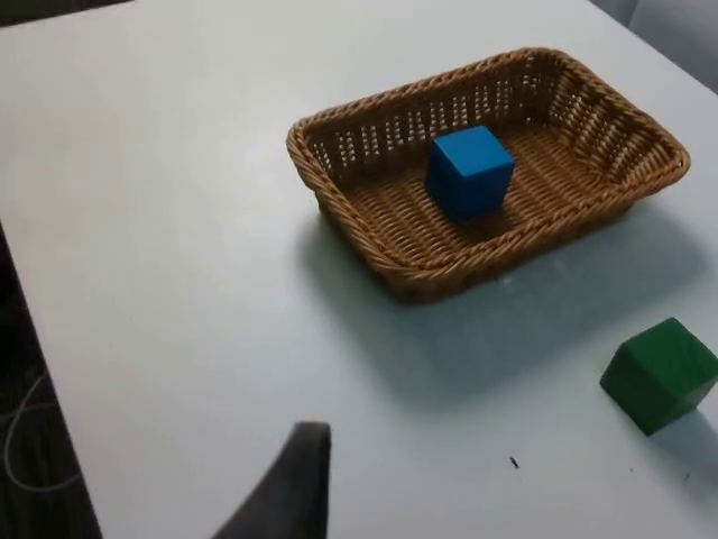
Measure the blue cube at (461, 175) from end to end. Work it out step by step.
Actual size ~ 7.8 cm
Edge pixels: (425, 187), (513, 159)
Size in the image = sqrt((513 - 425)**2 + (187 - 159)**2) = 92 px
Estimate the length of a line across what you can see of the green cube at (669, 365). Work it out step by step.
Actual size ~ 6.9 cm
Edge pixels: (622, 409), (698, 339)
Size in the image = sqrt((698 - 622)**2 + (409 - 339)**2) = 103 px
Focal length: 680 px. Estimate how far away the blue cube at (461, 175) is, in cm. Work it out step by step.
Depth = focal length * actual size / size in the image = 680 * 7.8 / 92 = 57.7 cm
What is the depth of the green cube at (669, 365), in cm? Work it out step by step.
Depth = focal length * actual size / size in the image = 680 * 6.9 / 103 = 45.6 cm
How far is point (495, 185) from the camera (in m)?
0.558
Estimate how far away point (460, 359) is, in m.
0.502
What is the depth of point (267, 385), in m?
0.478
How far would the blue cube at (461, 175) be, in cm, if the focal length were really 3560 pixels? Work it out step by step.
Depth = focal length * actual size / size in the image = 3560 * 7.8 / 92 = 301.8 cm
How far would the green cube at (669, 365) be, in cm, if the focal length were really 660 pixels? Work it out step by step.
Depth = focal length * actual size / size in the image = 660 * 6.9 / 103 = 44.2 cm
